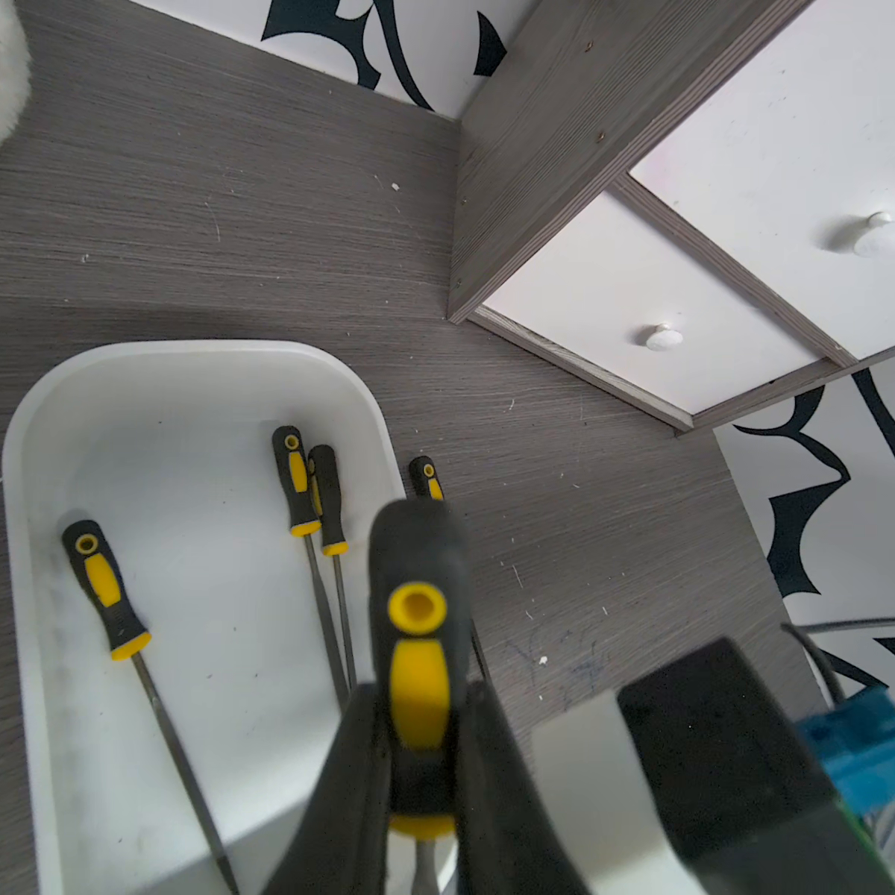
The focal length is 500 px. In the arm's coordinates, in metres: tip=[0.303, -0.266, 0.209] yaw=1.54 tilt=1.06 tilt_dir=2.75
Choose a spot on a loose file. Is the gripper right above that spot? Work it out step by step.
Loose file: pixel (105, 590)
Where the gripper would land: (203, 712)
Gap right in the image ~ -0.053 m
Gap up in the image ~ 0.045 m
Image right, in the arm's axes = (cos(yaw), sin(yaw)) = (cos(1.54), sin(1.54)) = (0.031, 1.000)
Image up, in the arm's axes = (-sin(yaw), cos(yaw)) = (-1.000, 0.031)
Move = gap right * image right + gap up * image up = -0.053 * (0.031, 1.000) + 0.045 * (-1.000, 0.031) = (-0.047, -0.052) m
Goal = tip + move = (0.303, -0.266) + (-0.047, -0.052) = (0.256, -0.318) m
Distance to move = sqrt((-0.047)**2 + (-0.052)**2) = 0.070 m
Lined up (within 0.02 m)? 0.070 >= 0.02, so no
